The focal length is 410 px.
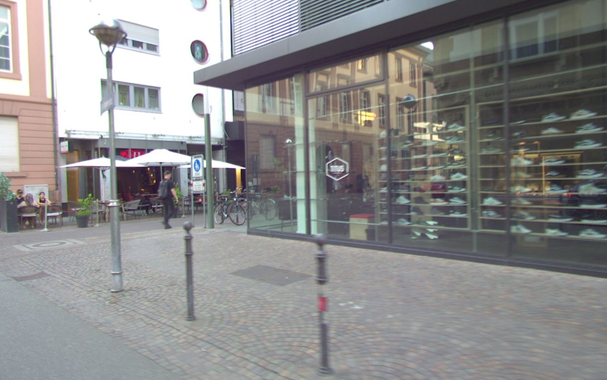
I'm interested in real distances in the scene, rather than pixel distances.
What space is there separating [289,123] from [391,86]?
20.4m

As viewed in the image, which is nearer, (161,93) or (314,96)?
(314,96)

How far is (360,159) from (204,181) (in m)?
5.11

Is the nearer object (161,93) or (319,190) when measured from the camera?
(319,190)

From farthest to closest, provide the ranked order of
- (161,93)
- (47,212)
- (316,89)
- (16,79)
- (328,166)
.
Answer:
(161,93), (16,79), (47,212), (328,166), (316,89)

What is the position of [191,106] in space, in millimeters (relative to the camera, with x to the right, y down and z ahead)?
(-6024, -4361, 21805)

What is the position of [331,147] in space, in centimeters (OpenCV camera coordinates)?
(69, -102, 997)

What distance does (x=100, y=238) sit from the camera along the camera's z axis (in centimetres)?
1116

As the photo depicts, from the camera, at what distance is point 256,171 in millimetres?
25125

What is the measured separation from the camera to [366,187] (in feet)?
39.5

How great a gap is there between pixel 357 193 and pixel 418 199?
1.43 m

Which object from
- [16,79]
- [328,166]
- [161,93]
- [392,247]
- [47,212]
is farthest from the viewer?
[161,93]

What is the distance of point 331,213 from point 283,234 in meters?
1.27

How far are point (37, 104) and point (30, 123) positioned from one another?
81cm

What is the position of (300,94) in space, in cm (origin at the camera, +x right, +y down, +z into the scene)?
(-6, -218, 956)

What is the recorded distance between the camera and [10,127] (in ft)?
52.7

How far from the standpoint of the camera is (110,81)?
5.70 m

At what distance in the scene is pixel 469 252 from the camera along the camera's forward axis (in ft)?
21.3

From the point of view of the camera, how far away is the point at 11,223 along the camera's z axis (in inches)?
510

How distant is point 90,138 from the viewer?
1813 cm

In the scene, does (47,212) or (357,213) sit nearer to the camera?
(357,213)

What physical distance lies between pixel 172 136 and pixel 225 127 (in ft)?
11.2

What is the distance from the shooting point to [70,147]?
16.5 metres
